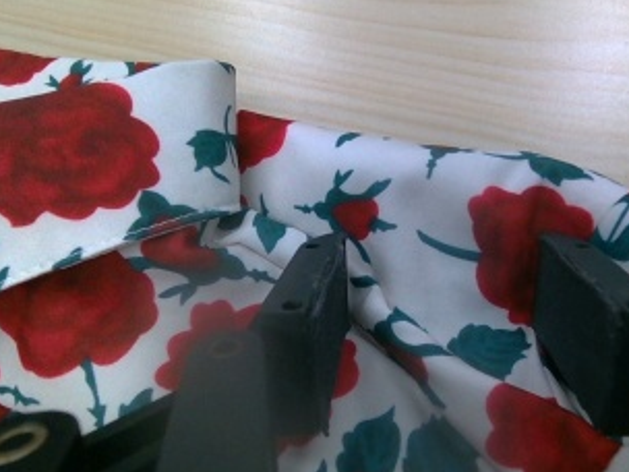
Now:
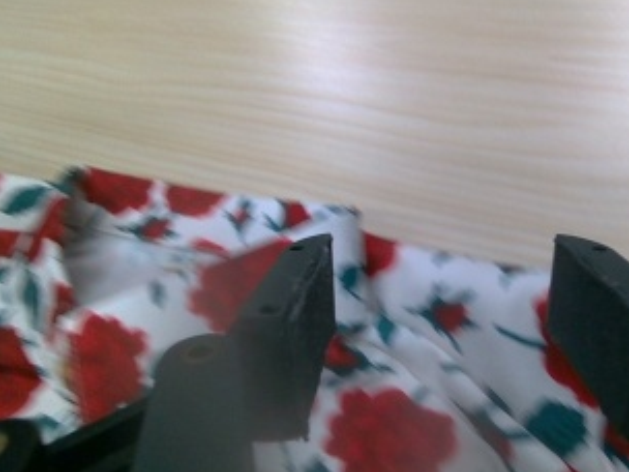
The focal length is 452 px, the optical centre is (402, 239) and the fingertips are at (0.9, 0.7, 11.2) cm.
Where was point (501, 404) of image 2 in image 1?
[419, 322]
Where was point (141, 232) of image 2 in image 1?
out of view
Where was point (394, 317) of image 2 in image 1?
[278, 216]
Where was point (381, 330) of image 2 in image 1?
[261, 231]
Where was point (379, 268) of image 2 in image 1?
[260, 150]
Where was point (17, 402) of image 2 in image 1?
out of view
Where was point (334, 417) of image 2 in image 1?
[178, 335]
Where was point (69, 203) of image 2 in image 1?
out of view
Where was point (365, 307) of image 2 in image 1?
[236, 196]
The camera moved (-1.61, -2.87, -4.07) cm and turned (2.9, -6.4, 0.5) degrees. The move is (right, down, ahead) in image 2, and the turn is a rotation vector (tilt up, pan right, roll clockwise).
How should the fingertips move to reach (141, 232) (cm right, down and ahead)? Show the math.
Match in image 1: out of view, so can't triangulate
Depth by eye ~ 19.2 cm
Right of the camera = (x - centre x) * depth / focal length = (141 - 402) * 19.2 / 452 = -11.1 cm
Down from the camera = (y - centre y) * depth / focal length = (232 - 239) * 19.2 / 452 = -0.3 cm
From the fingertips = (right, down, depth) - fingertips = (-11.1, -0.3, 19.2) - (0.9, 0.7, 11.2) = (-12.0, -1.0, 8.0) cm
Between the fingers? no
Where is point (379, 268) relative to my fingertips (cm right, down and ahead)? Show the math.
Match in image 1: (260, 150)
Lens distortion: small
Without the rotation = (260, 150) rotated by (-2.9, 6.4, -0.5) degrees = (314, 177)
Shift in y = 177 - 268 = -91 px
Pixels from centre = 177 - 239 = -62 px
Depth = (focal length * move down - pixels from centre * move ahead) / shift = (452 * (-2.87) - (-62) * (-4.07)) / (-91) = (-1297.24 - 252.34) / (-91) = -1549.58 / (-91) = 17.0 cm
Right of the camera = (x - centre x) * depth / focal length = (379 - 402) * 17.0 / 452 = -0.9 cm
Down from the camera = (y - centre y) * depth / focal length = (268 - 239) * 17.0 / 452 = 1.1 cm
From the fingertips = (right, down, depth) - fingertips = (-0.9, 1.1, 17.0) - (0.9, 0.7, 11.2) = (-1.8, 0.4, 5.8) cm
Between the fingers? no
